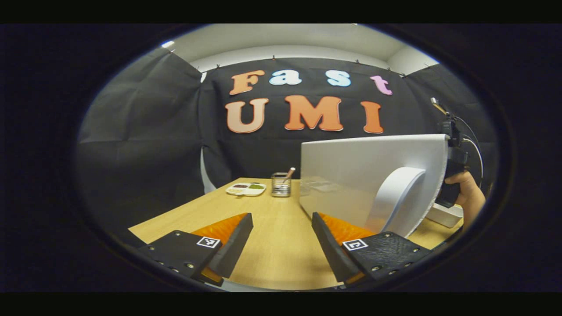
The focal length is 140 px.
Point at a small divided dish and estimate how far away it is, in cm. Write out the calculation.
Location: (246, 189)
Opposite edges: (225, 189), (265, 189)
Apparent size = 265 − 225 = 40 px
Real size ≈ 17.7 cm
Distance = focal length × real size ÷ apparent size = 140 × 17.7 ÷ 40 = 62.0 cm
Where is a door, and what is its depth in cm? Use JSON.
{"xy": [373, 175], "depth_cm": 13.2}
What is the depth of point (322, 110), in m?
0.862
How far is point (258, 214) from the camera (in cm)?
37.7
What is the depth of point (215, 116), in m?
1.006
